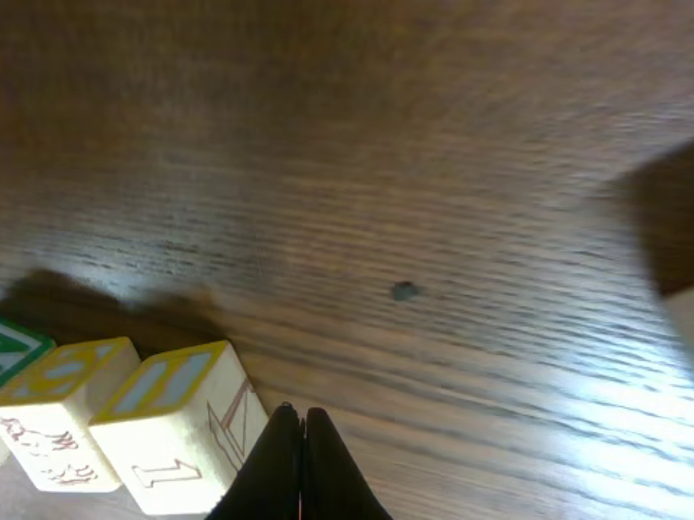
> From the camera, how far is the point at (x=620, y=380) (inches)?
Approx. 4.3 inches
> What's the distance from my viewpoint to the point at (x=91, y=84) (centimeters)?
Approx. 10.3 centimeters
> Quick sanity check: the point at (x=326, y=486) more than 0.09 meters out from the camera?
No
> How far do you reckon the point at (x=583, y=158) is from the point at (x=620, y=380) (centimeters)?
Approx. 5.2 centimeters
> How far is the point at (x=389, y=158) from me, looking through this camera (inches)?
Approx. 3.9 inches
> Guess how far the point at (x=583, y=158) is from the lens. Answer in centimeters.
Approx. 9.2 centimeters
